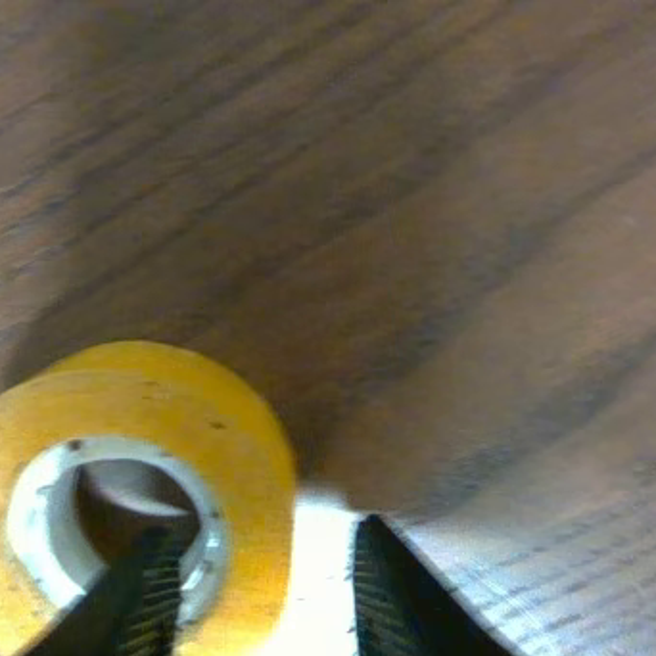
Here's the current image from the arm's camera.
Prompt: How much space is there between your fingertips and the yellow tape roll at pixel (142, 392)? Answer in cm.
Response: ~3.3 cm

